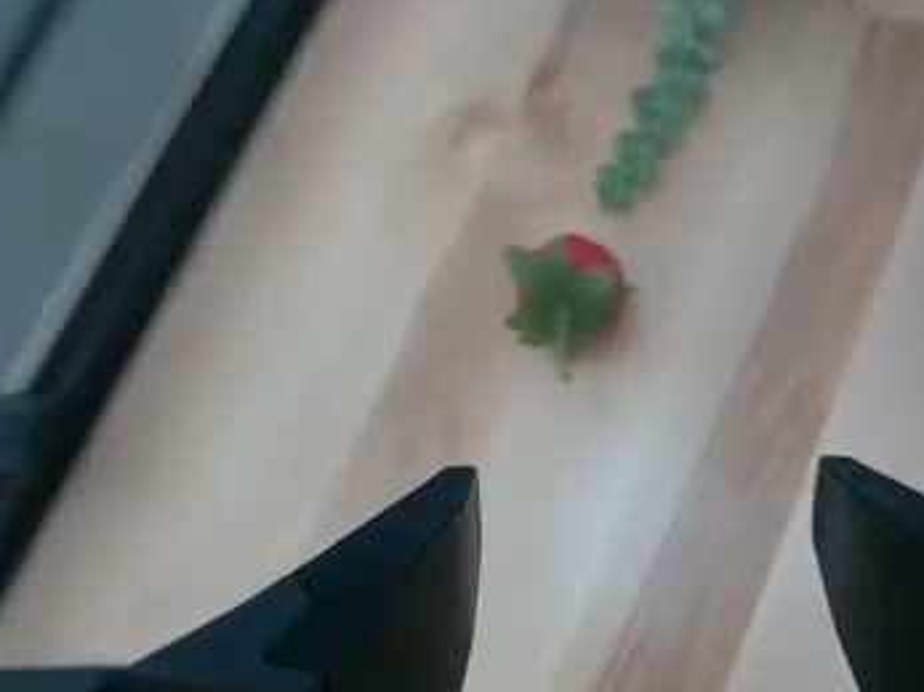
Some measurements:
Which of the strawberry @ [568, 275] or the leafy green plant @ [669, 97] survives longer if the picture is cropped downward from its top?
Answer: the strawberry
To bring the leafy green plant to the middle of the view, should the viewport pan right or left?
Answer: right
Relative to the leafy green plant, is steering to the left a move away from or toward it?
Answer: away from
